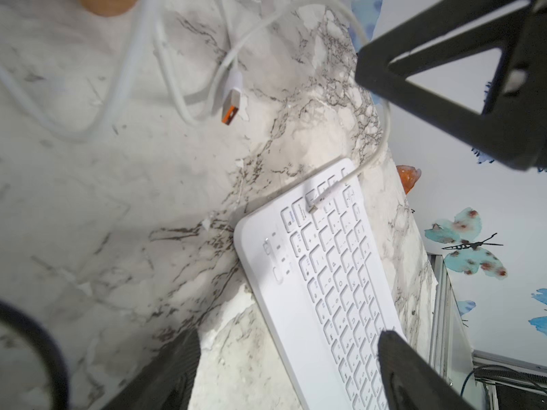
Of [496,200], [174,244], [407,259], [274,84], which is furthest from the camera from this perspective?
[496,200]

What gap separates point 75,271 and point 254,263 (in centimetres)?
7.4

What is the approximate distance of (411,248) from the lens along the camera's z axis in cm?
33.4

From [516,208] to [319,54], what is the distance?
382 millimetres

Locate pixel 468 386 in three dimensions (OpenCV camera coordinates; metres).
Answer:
(0.410, 0.358, 0.451)

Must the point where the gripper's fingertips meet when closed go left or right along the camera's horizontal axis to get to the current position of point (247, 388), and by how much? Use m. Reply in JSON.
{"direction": "left", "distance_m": 0.019}

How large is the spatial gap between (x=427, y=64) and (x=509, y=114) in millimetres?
44

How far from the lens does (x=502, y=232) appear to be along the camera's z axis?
0.36 metres

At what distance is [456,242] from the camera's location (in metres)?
0.42

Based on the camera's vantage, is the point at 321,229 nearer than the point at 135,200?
No

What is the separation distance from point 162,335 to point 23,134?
3.27 inches

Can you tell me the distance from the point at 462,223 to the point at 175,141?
48.2 cm

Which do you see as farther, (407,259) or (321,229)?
(407,259)

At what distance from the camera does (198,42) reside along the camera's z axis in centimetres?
13.2

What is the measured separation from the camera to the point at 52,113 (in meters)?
0.09

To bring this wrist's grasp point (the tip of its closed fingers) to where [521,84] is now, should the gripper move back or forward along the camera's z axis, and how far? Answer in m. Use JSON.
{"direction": "back", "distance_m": 0.027}

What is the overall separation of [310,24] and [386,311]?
0.920 ft

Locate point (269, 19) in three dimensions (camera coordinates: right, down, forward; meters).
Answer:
(-0.002, -0.130, 0.176)

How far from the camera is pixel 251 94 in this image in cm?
15.4

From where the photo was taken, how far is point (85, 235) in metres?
0.09

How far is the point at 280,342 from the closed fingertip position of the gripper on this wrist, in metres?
0.05

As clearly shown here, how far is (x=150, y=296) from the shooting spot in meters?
0.10

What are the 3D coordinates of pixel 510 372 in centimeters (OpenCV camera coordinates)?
(53.0, 35.1, 47.4)

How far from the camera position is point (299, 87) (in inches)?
7.60

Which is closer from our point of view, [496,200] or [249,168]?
[249,168]

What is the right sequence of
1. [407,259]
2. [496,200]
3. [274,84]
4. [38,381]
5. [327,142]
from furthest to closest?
[496,200] > [407,259] > [327,142] > [274,84] > [38,381]

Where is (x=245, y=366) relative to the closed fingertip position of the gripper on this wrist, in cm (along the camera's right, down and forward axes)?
(-2.1, 2.9, 2.9)
